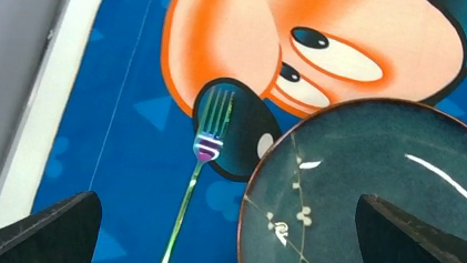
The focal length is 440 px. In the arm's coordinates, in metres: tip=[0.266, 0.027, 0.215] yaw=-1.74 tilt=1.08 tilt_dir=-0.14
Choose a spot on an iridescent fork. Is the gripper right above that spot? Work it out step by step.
Iridescent fork: at (175, 233)
Going straight down, the gripper lands at: (249, 220)
Gap right in the picture ≈ -0.061 m
Gap up in the picture ≈ -0.009 m
Picture right, in the arm's axes = (cos(yaw), sin(yaw)) = (cos(-1.74), sin(-1.74)) = (-0.168, -0.986)
Picture up, in the arm's axes = (-sin(yaw), cos(yaw)) = (0.986, -0.168)
Move = gap right × picture right + gap up × picture up = -0.061 × (-0.168, -0.986) + (-0.009) × (0.986, -0.168) = (0.001, 0.062) m
Goal = tip + move = (0.266, 0.027) + (0.001, 0.062) = (0.267, 0.089) m
Length of the move = √(0.001² + 0.062²) = 0.062 m
Lined up (within 0.02 m)? 0.062 ≥ 0.02, so no
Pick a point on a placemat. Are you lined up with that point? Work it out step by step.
Placemat: at (117, 211)
Going straight down, the gripper lands at: (249, 220)
Gap right in the picture ≈ -0.111 m
Gap up in the picture ≈ 0.007 m
Picture right, in the arm's axes = (cos(yaw), sin(yaw)) = (cos(-1.74), sin(-1.74)) = (-0.168, -0.986)
Picture up, in the arm's axes = (-sin(yaw), cos(yaw)) = (0.986, -0.168)
Move = gap right × picture right + gap up × picture up = -0.111 × (-0.168, -0.986) + 0.007 × (0.986, -0.168) = (0.026, 0.108) m
Goal = tip + move = (0.266, 0.027) + (0.026, 0.108) = (0.292, 0.135) m
Length of the move = √(0.026² + 0.108²) = 0.111 m
Lined up (within 0.02 m)? 0.111 ≥ 0.02, so no
